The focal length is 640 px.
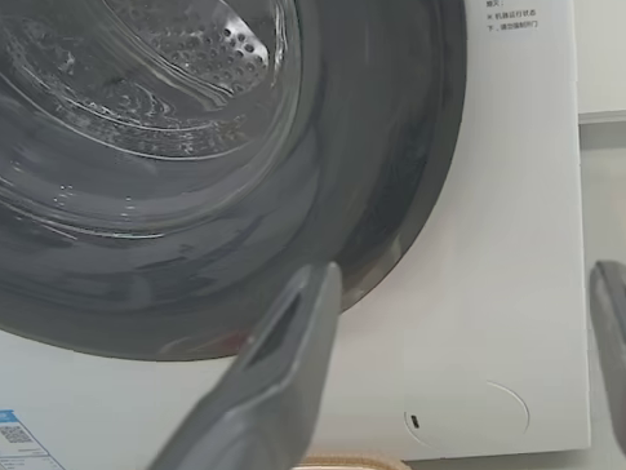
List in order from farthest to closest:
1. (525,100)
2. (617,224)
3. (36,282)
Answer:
(617,224)
(36,282)
(525,100)

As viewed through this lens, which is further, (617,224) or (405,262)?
(617,224)

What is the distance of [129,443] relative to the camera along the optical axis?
0.667 meters

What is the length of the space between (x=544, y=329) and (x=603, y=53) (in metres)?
0.623

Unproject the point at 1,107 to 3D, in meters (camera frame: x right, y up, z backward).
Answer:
(-0.218, 0.091, -0.539)

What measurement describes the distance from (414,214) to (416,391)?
0.195 m

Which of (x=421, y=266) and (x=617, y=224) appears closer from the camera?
(x=421, y=266)

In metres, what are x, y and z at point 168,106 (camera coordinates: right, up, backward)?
(-0.100, 0.093, -0.513)

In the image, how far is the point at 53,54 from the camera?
519mm

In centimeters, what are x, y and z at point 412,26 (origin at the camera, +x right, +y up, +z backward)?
(5.5, 11.6, -36.0)

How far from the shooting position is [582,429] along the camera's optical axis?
1.765 ft

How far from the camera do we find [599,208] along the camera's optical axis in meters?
0.925

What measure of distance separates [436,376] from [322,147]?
0.227 m

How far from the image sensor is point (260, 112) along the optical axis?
1.533ft

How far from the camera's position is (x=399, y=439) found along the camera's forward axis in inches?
23.19

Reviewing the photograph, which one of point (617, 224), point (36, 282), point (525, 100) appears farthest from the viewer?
point (617, 224)

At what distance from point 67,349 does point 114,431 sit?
142 millimetres

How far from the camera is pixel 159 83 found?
1.668ft

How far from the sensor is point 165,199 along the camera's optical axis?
0.506 m

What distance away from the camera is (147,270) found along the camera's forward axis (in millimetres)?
507

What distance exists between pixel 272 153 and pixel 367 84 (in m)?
0.093

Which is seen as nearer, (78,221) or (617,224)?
(78,221)

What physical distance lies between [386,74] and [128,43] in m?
0.208
